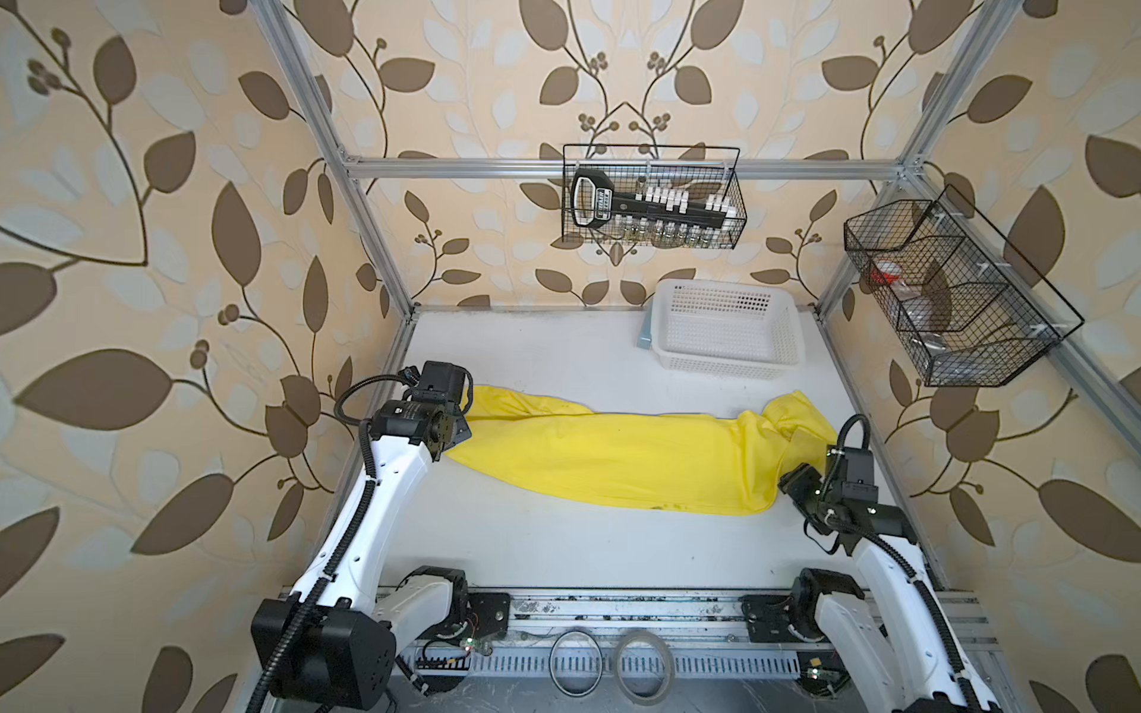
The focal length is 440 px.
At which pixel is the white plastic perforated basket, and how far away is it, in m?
(697, 327), 1.190 m
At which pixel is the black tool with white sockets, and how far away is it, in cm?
(595, 199), 86.3 cm
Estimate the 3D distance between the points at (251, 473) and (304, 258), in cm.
40.3
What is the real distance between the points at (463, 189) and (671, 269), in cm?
55.4
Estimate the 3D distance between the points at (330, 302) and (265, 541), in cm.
46.3
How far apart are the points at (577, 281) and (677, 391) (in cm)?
40.1
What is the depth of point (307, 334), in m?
0.862
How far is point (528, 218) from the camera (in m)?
1.029
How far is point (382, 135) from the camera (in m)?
0.899
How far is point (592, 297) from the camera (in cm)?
124.5
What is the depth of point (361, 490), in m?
0.468
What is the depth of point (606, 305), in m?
1.258
